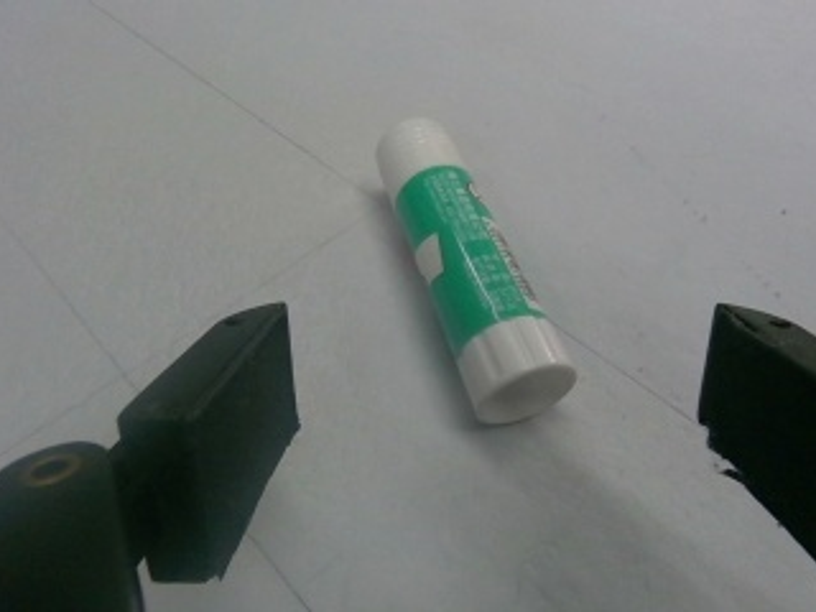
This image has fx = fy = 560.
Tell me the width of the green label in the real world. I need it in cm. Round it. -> 2 cm.
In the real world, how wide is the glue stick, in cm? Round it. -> 2 cm.
